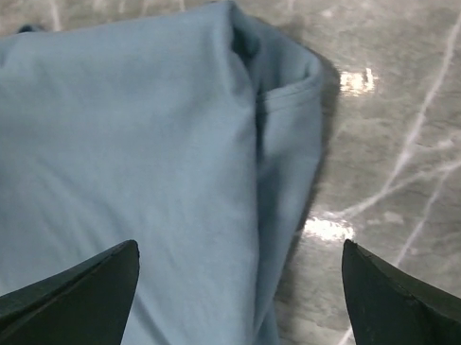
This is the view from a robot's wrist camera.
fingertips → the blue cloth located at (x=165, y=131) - 3.3 inches
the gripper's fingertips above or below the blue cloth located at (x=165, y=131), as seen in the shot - below
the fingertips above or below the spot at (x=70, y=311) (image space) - above
